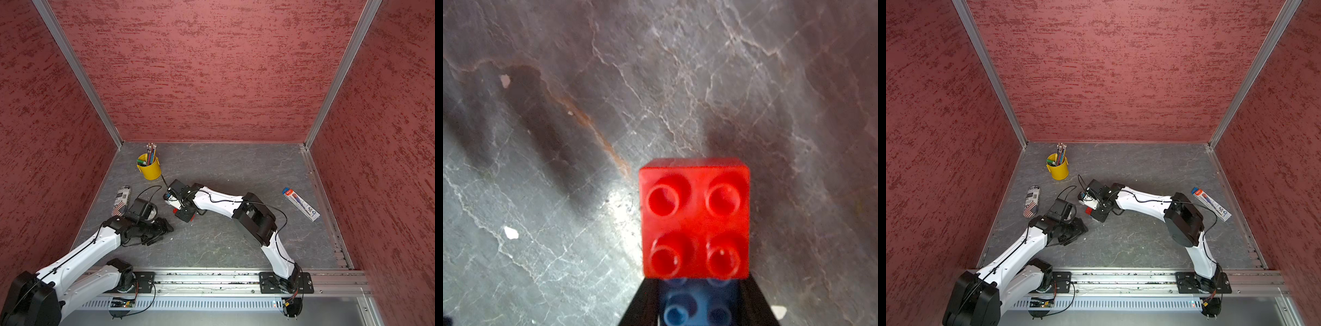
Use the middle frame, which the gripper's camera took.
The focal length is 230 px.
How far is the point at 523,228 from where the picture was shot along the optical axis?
0.476ft

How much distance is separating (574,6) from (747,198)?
0.123 m

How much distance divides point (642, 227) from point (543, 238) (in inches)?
3.84

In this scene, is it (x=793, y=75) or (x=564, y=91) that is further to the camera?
(x=564, y=91)

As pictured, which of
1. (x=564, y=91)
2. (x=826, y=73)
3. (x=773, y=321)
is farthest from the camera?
(x=564, y=91)

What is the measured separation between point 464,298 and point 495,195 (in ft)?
0.215

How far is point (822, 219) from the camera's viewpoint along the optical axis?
0.113 metres

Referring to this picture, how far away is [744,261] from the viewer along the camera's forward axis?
0.065 meters

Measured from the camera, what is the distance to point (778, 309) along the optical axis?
0.125m

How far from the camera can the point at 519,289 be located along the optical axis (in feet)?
0.497

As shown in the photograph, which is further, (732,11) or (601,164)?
(601,164)

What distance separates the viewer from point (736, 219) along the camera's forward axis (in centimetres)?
6.4

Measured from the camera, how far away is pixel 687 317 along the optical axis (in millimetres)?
80

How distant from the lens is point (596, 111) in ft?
0.417

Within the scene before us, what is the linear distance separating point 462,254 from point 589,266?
0.076m

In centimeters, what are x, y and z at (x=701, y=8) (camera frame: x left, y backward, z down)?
(-2.1, -11.0, -7.2)

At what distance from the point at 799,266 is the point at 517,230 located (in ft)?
0.529

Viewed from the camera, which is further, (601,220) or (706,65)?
(601,220)

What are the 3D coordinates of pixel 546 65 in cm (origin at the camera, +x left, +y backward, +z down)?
(5.9, -12.9, -4.8)

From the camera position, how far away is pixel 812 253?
11.7 centimetres

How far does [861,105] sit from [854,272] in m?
0.085

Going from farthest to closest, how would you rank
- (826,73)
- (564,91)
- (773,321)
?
(564,91), (826,73), (773,321)

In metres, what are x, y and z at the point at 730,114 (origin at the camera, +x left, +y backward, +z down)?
(-0.037, -0.114, -0.024)
